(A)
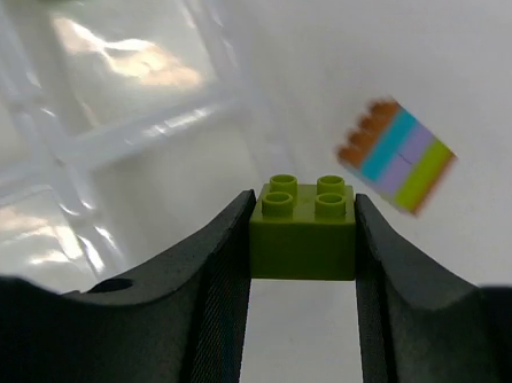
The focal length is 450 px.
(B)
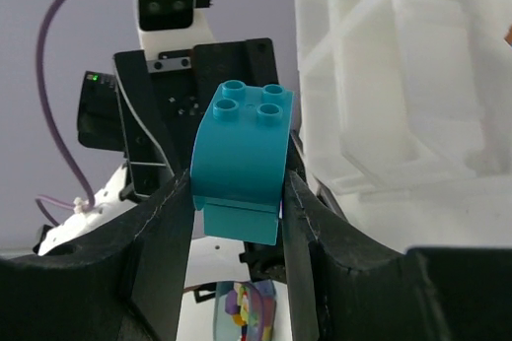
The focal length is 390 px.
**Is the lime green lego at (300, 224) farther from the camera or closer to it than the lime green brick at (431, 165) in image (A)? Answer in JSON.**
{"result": "closer"}

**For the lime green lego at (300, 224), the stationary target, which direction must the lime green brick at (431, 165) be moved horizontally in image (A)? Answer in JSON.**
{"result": "left"}

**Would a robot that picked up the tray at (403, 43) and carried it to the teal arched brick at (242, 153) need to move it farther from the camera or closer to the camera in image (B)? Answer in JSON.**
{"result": "closer"}

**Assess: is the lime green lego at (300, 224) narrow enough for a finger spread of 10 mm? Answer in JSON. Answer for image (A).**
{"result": false}

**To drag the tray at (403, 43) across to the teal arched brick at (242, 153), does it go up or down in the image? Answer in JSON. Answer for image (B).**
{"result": "down"}

